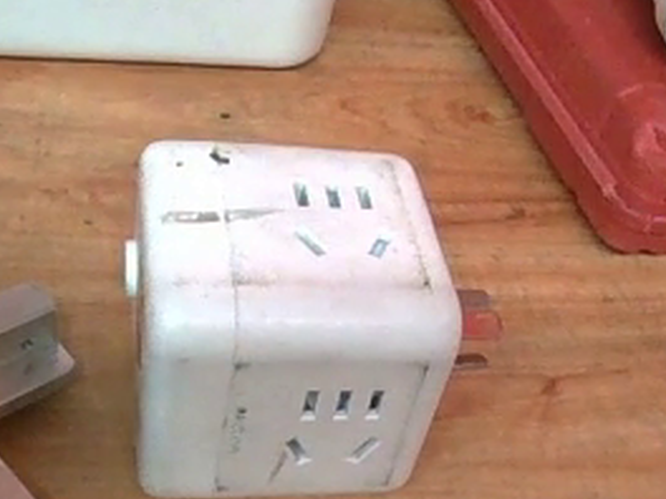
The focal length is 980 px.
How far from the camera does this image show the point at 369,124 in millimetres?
325

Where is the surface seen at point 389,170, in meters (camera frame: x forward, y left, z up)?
(0.207, -0.012, 0.016)

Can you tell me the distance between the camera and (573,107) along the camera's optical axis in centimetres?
30.3

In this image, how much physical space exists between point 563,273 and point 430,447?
0.276 ft

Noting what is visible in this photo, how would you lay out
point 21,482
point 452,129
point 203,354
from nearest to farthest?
point 203,354 → point 21,482 → point 452,129

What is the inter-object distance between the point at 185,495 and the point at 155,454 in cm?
1.4

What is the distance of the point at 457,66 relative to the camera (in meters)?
0.365

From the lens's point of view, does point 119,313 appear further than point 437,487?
Yes

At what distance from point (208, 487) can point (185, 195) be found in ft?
0.190

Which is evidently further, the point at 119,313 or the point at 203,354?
the point at 119,313

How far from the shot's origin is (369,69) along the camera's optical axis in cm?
35.1

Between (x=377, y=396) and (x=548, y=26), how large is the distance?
181mm

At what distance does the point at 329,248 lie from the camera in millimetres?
185

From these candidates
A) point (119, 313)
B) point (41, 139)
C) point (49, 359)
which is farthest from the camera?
point (41, 139)

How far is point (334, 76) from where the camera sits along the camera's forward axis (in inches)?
13.48

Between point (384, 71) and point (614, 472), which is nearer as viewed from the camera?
point (614, 472)

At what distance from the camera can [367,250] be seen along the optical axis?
0.611ft

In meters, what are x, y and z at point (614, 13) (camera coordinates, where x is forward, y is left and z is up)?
(0.322, -0.091, 0.075)

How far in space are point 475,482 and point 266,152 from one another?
8.8 centimetres

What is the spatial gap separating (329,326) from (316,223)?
25mm

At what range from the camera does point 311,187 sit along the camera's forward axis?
0.197 meters

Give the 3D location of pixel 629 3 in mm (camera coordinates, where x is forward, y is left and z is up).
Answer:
(331, -98, 81)

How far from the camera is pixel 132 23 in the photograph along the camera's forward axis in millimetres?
311
